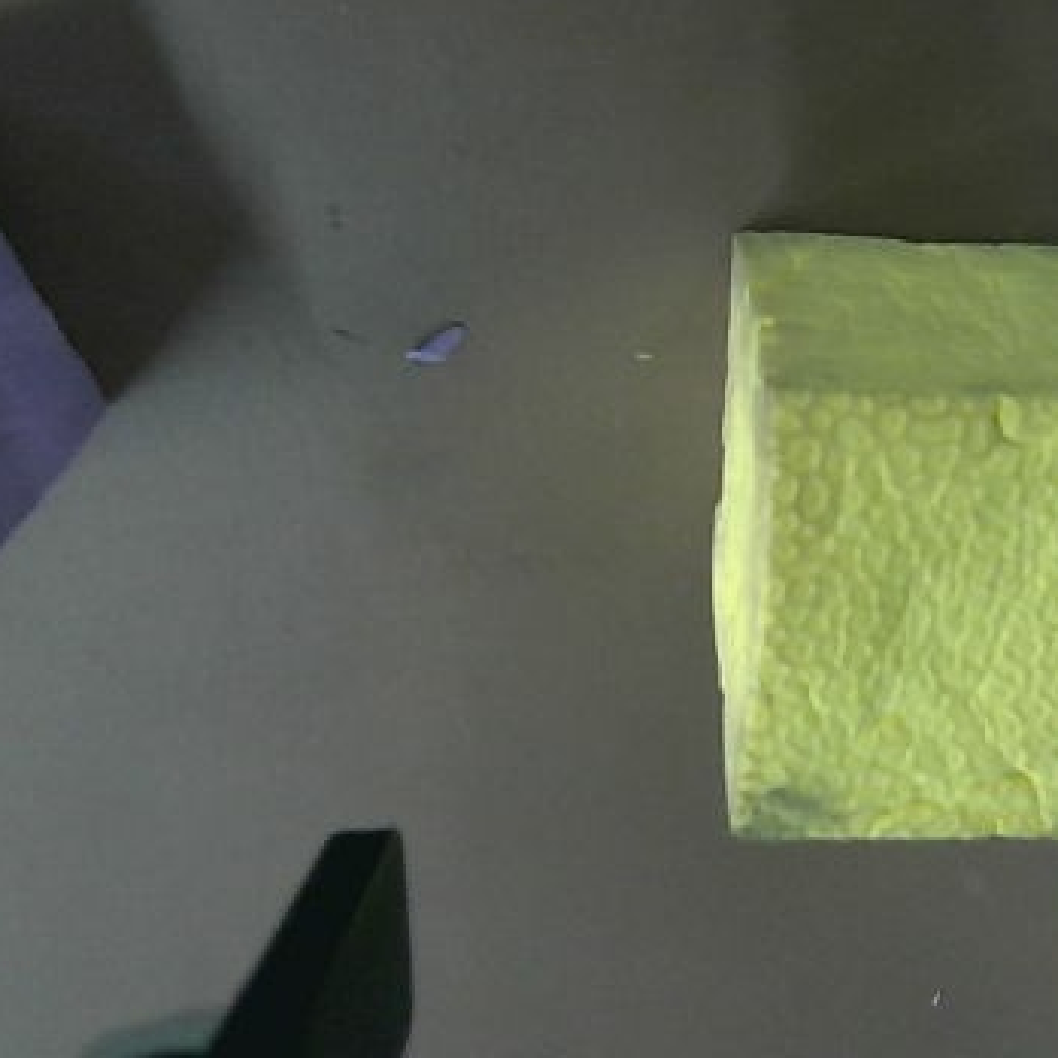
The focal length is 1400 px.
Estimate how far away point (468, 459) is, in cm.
22.3
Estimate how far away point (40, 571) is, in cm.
22.6
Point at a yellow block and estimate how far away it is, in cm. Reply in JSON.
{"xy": [992, 465], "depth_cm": 15.9}
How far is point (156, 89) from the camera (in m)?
0.200
